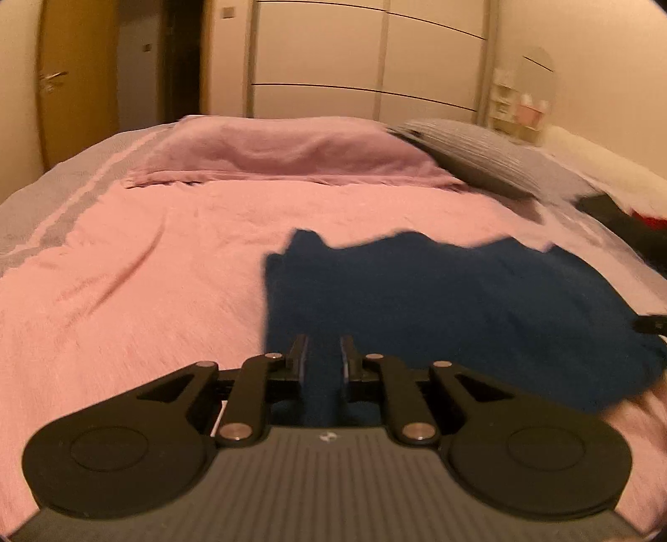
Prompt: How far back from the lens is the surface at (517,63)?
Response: 158.4 centimeters

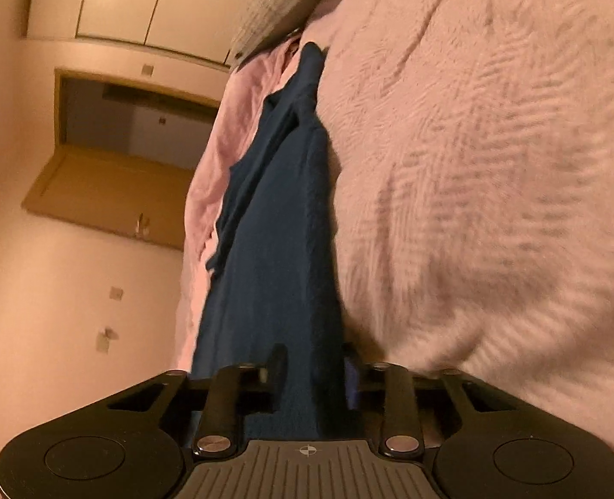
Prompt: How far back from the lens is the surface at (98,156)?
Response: 235.8 centimeters

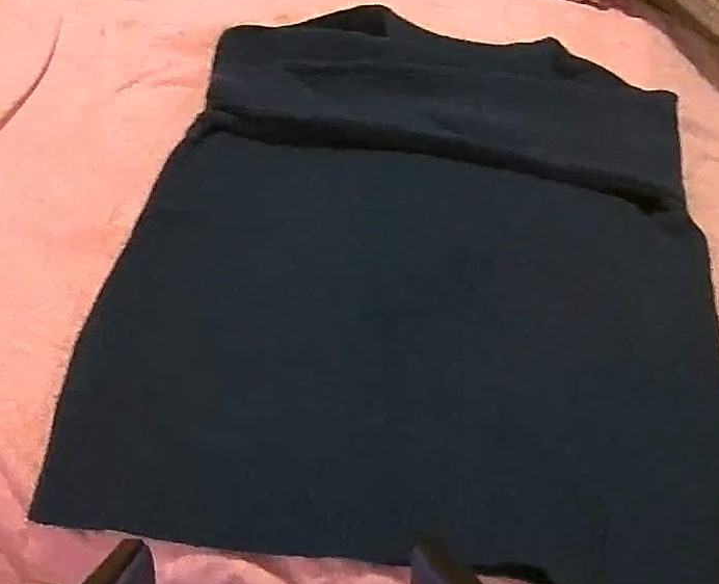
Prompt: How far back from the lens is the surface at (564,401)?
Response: 49.3 centimeters

